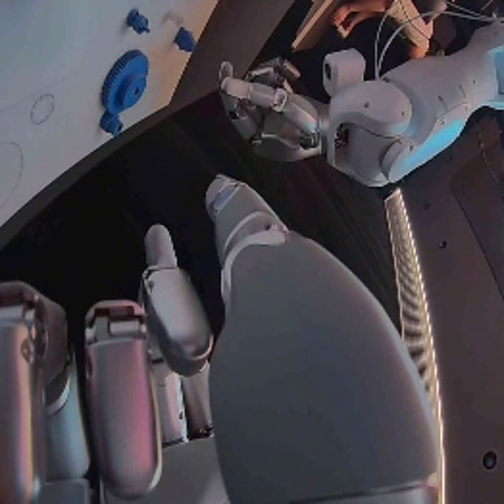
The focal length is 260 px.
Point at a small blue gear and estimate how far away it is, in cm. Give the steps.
Pixel: (127, 77)
Endpoints: (111, 112), (141, 52)
Apparent span = sqrt((141 - 111)^2 + (112 - 52)^2) = 67 px
Actual span: about 5.8 cm
Distance from the camera = focal length * actual span / apparent span = 260 * 5.8 / 67 = 22.5 cm
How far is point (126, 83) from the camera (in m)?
0.217
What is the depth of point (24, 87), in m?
0.123
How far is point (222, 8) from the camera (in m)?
0.289
